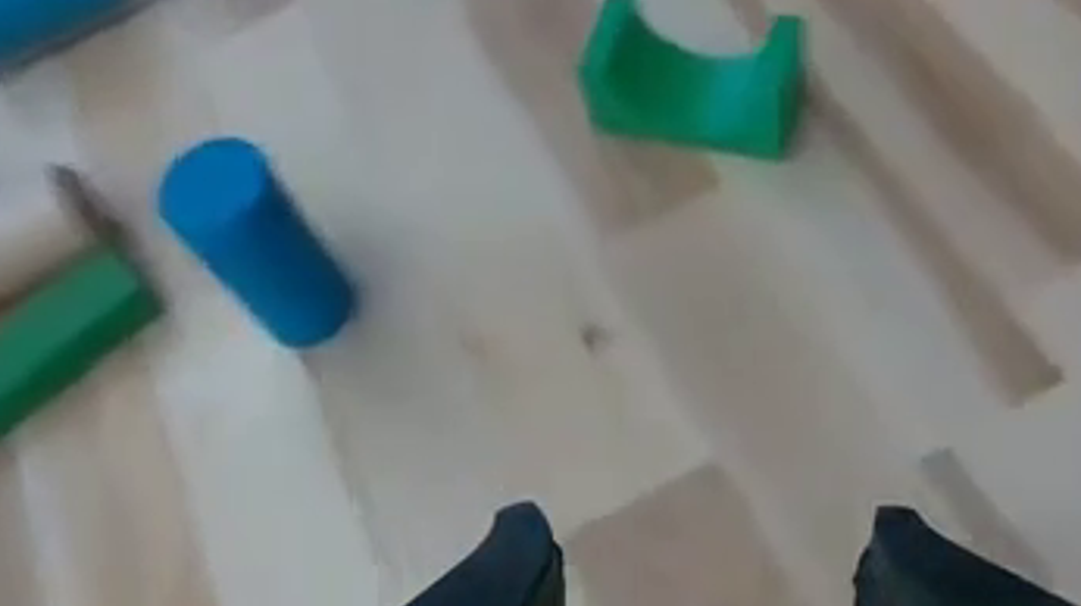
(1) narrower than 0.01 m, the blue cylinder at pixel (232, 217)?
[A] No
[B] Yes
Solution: A
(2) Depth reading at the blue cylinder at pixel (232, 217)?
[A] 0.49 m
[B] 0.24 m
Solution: B
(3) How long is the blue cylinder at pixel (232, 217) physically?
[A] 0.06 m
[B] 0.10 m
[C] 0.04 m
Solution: A
